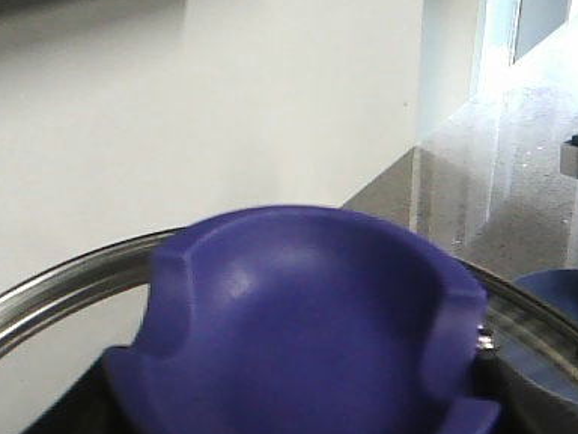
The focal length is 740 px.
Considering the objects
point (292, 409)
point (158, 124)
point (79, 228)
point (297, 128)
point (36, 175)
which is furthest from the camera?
point (297, 128)

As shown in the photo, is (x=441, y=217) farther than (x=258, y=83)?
Yes

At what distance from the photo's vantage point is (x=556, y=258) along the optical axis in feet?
2.25

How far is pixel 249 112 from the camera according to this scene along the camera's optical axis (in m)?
0.60

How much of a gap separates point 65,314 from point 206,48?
14.67 inches

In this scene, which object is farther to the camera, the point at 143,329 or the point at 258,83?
the point at 258,83

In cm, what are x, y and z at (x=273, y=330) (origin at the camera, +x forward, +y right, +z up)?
(12.5, -0.3, -1.9)

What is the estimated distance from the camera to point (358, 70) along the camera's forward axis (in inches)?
29.20

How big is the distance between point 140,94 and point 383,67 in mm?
369

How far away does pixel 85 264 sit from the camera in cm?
19.7

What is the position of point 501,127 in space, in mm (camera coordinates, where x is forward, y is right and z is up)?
(950, 275, 116)

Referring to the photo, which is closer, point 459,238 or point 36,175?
point 36,175

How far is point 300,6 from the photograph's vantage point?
618 mm

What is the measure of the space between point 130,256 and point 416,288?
0.321ft

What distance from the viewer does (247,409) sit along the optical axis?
4.46 inches

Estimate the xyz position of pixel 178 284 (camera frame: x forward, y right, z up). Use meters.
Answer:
(0.121, -0.018, -0.011)

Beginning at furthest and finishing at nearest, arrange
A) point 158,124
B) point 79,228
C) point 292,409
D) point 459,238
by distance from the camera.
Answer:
point 459,238 > point 158,124 > point 79,228 > point 292,409

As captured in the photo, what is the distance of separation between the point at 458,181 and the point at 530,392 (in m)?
0.74

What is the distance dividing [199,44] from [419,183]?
367mm

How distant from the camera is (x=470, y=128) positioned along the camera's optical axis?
947 mm

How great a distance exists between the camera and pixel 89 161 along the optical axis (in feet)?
1.52

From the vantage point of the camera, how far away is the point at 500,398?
103 mm

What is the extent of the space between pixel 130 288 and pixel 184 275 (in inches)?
3.08
